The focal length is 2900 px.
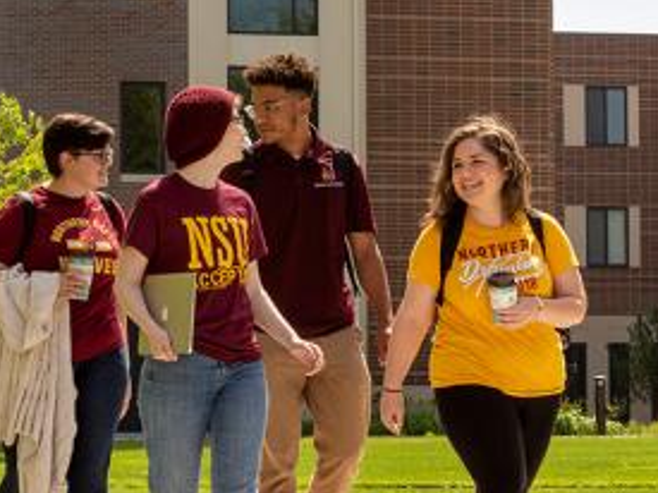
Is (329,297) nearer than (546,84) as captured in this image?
Yes

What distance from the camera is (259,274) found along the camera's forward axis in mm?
11889

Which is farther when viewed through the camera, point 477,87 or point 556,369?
point 477,87

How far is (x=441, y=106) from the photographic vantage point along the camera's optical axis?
62.3m

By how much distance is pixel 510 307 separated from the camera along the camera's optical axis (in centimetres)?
1096

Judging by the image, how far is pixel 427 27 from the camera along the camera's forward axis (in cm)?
6208

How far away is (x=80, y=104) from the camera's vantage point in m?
60.0

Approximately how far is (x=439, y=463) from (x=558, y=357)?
25.3 metres

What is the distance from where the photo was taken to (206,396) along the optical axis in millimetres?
10971

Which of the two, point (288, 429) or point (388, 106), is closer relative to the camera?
point (288, 429)

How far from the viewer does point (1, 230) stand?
11.9 meters

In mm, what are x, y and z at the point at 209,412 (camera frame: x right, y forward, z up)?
(-456, 11040, -634)

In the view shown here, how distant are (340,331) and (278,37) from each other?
49.5 metres

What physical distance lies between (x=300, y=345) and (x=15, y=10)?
49.4m

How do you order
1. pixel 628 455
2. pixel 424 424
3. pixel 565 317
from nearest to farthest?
pixel 565 317, pixel 628 455, pixel 424 424

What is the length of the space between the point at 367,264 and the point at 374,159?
49791 mm

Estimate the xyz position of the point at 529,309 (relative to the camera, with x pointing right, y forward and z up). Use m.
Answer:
(0.76, 10.97, -0.24)

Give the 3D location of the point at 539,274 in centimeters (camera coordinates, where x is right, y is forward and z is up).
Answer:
(81, 1111, -11)

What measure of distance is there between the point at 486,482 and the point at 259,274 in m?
1.46

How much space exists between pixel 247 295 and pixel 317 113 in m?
50.5

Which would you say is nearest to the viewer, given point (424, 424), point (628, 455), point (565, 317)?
point (565, 317)

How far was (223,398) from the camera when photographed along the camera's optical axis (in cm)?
1100

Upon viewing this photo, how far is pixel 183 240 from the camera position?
1097 cm
